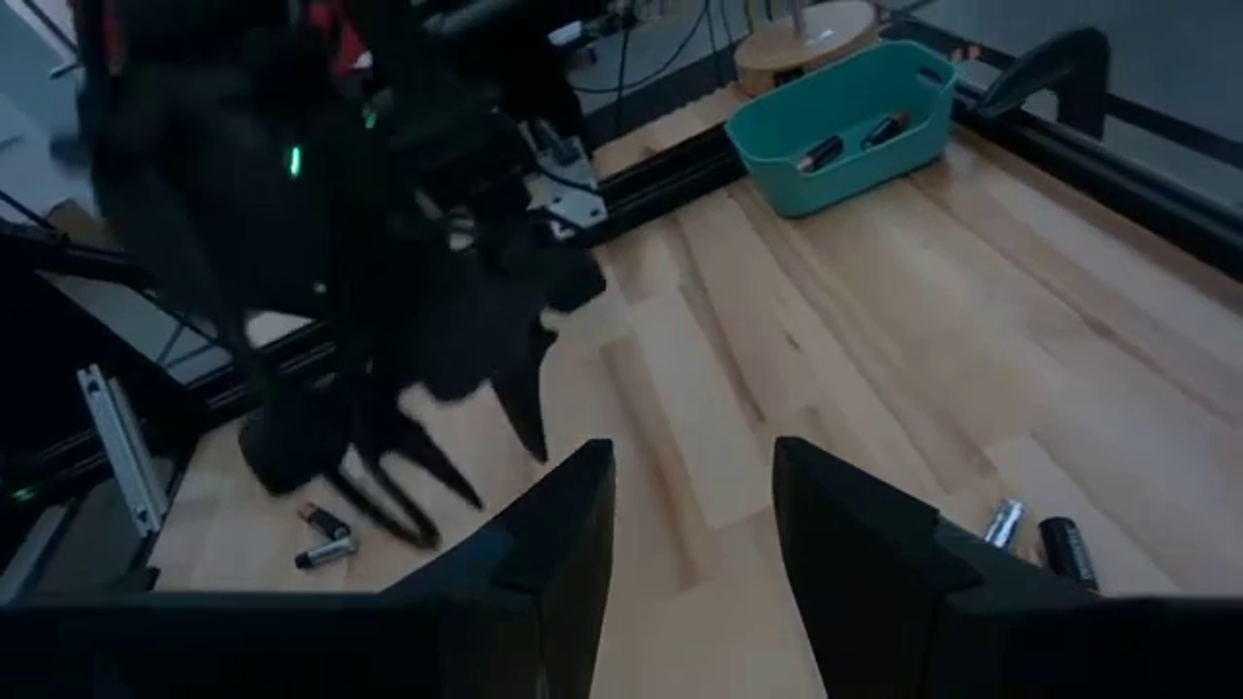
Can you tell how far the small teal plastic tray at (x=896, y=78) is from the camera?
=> 0.496 m.
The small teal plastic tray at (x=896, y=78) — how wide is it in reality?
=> 0.156 m.
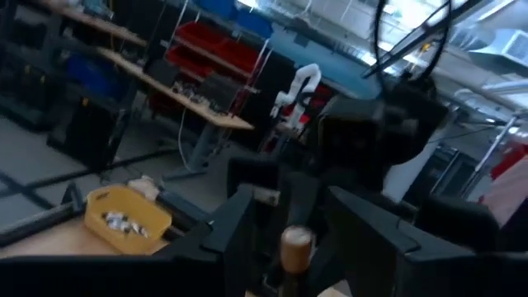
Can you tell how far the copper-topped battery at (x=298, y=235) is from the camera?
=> 0.125 m.
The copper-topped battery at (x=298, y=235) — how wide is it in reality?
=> 0.014 m.
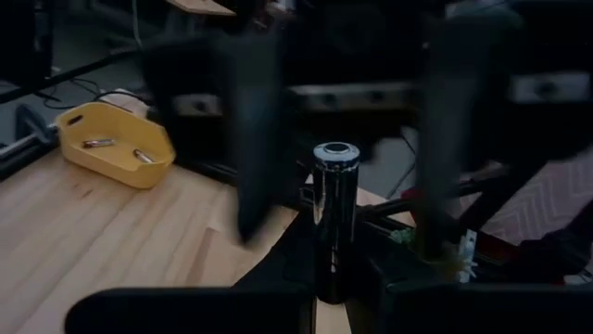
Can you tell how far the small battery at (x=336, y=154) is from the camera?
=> 0.073 m.
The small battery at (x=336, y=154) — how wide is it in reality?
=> 0.010 m.
